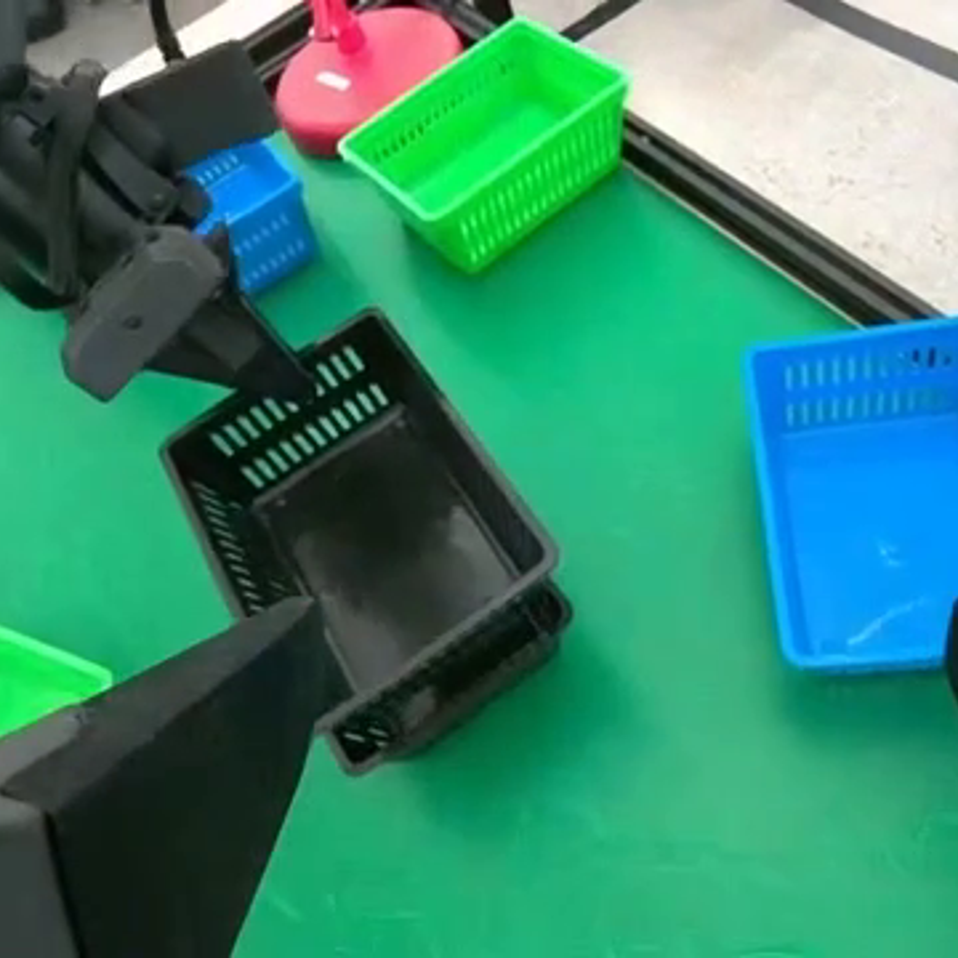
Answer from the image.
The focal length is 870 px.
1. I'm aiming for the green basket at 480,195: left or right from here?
left
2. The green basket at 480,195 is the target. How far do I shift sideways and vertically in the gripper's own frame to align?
left: 5.2 centimeters / up: 3.8 centimeters
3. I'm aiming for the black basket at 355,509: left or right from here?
left
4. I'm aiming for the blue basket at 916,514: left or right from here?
right
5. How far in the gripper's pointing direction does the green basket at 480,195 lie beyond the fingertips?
around 41.6 centimeters
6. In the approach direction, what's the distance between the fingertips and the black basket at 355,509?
around 32.1 centimeters
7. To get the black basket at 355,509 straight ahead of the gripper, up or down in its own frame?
down
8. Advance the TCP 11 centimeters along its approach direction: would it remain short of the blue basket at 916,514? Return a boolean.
true
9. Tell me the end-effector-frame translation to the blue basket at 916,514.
right: 15.6 centimeters / down: 9.6 centimeters / forward: 26.9 centimeters
